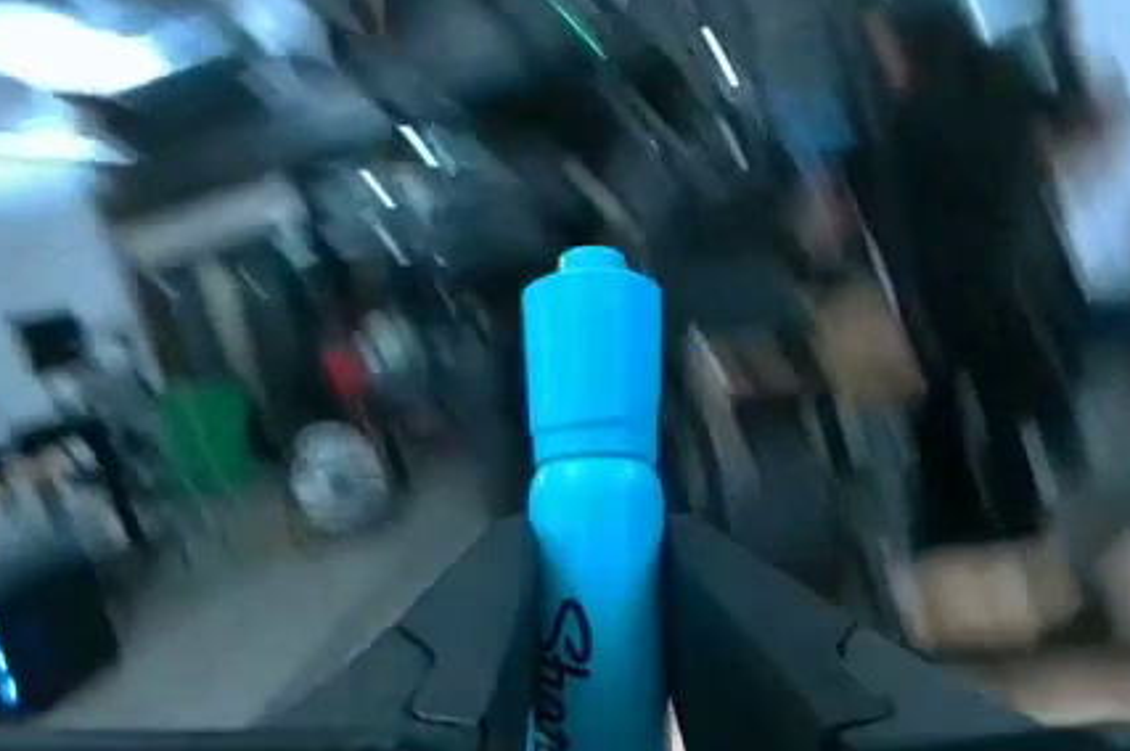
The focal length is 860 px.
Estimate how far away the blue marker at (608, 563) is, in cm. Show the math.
True size ≈ 1.3 cm
Endpoints: (541, 563), (660, 563)
Apparent size = 660 − 541 = 119 px
Depth = focal length × true size ÷ apparent size = 860 × 1.3 ÷ 119 = 9.4 cm
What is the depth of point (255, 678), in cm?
316.7
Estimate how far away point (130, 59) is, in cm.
426.9
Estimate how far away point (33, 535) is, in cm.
385.1
